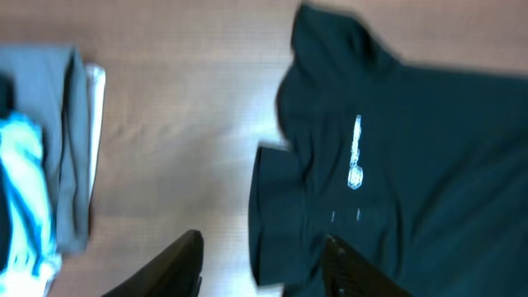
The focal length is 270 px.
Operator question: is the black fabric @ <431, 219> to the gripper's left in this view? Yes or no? no
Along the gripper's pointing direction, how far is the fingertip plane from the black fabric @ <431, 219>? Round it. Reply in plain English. To be level with the black fabric @ <431, 219>, the gripper must still advance 25 cm.
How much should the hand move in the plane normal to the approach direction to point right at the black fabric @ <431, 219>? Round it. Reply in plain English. The alignment correction needed for the black fabric @ <431, 219> in the end effector's frame is 26 cm to the right and 20 cm down.
